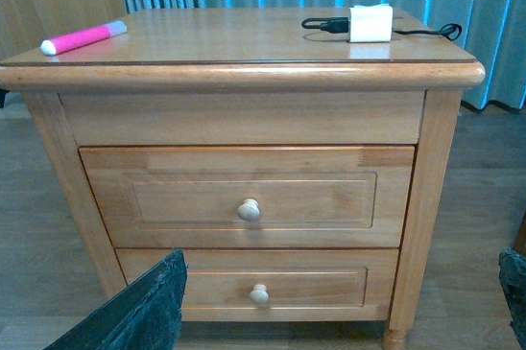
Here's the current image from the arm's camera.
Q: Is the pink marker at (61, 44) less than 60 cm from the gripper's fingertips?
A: Yep.
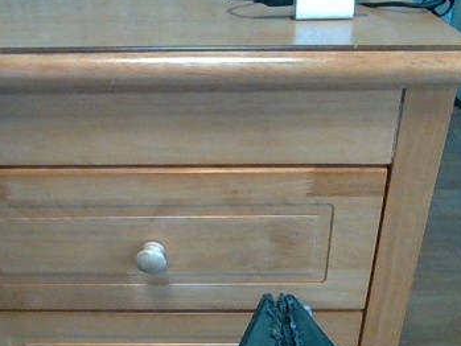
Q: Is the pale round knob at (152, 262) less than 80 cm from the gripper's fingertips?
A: Yep.
